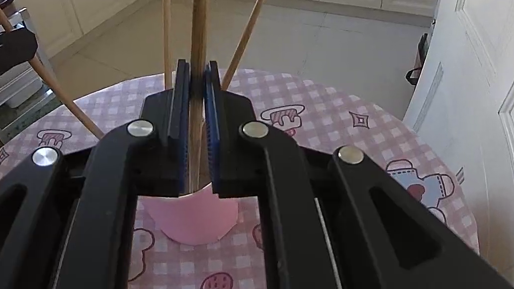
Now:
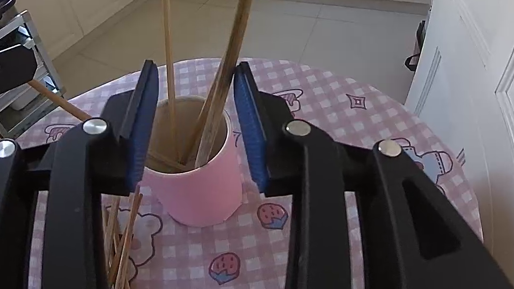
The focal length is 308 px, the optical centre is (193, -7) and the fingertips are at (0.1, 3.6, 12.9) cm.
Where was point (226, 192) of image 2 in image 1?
[222, 212]
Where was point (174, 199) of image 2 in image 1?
[168, 217]
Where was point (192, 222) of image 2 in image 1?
[185, 239]
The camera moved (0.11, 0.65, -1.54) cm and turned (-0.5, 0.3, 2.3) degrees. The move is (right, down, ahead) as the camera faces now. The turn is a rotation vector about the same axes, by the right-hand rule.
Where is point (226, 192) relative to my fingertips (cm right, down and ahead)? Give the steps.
In image 1: (222, 212)
Lens distortion: too large to triangulate
Depth by eye ≈ 20.9 cm
Right of the camera ≈ 2.6 cm
Down from the camera ≈ 16.0 cm
Offset = (right, down, depth) - fingertips = (2.6, 16.0, 20.9) - (0.1, 3.6, 12.9) = (2.5, 12.4, 8.0) cm
Is that point where the fingertips would close? no
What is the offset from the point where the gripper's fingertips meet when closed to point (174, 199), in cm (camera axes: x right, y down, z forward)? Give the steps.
In image 1: (168, 217)
Lens distortion: too large to triangulate
Depth by eye ≈ 19.7 cm
Right of the camera ≈ -1.5 cm
Down from the camera ≈ 15.7 cm
Offset = (right, down, depth) - fingertips = (-1.5, 15.7, 19.7) - (0.1, 3.6, 12.9) = (-1.6, 12.1, 6.8) cm
Is that point where the fingertips would close? no
